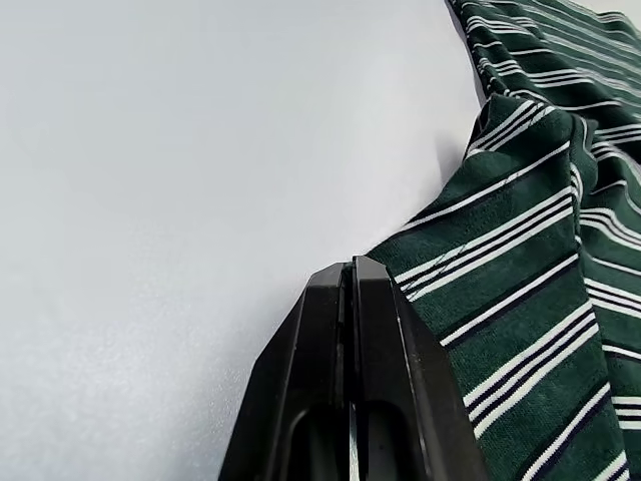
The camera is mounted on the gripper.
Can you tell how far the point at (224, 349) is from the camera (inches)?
3.8

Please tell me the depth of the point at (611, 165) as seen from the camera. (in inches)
6.4

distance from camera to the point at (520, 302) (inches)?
4.7

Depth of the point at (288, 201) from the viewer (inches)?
5.0

